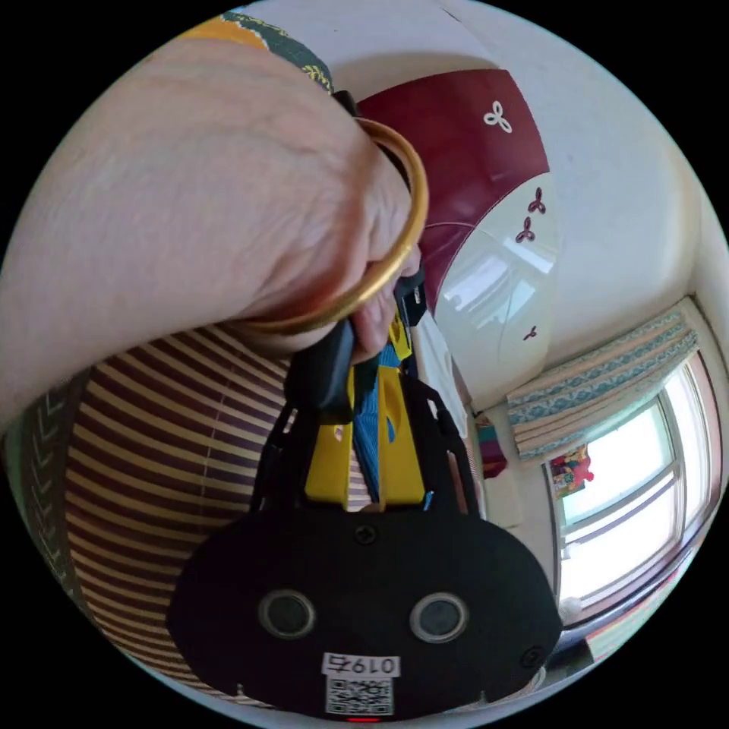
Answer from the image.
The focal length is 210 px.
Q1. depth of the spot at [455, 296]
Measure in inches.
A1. 29 in

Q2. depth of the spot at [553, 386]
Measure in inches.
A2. 53 in

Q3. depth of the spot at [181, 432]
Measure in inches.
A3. 3 in

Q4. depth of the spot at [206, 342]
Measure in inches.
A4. 5 in

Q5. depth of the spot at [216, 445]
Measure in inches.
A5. 4 in

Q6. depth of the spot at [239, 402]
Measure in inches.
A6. 5 in

